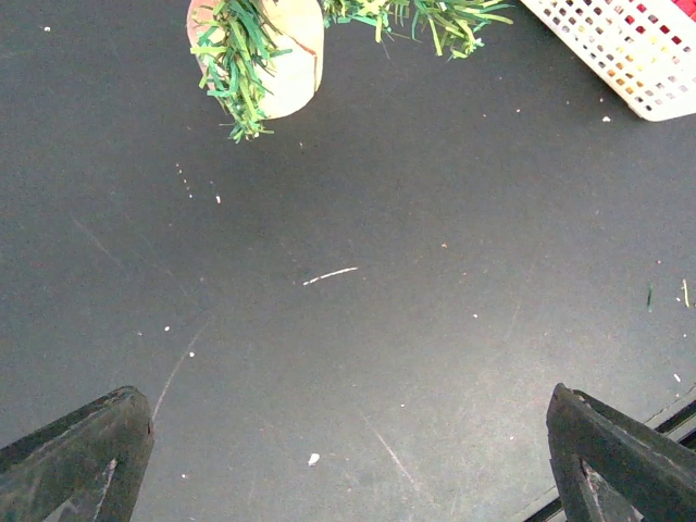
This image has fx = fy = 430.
Where along the depth axis is point column 636, row 27, counting from the camera?
A: 297 mm
B: 204 mm
C: 140 mm
Answer: A
Point column 622, row 120: less than 170 mm from camera?
A: No
B: Yes
Answer: A
What's the depth to point column 463, row 332?
A: 1476 mm
B: 692 mm
C: 325 mm
D: 3146 mm
Answer: C
Need the farther of point column 402, row 376 and point column 626, row 121 from the camera.
A: point column 626, row 121
B: point column 402, row 376
Answer: A
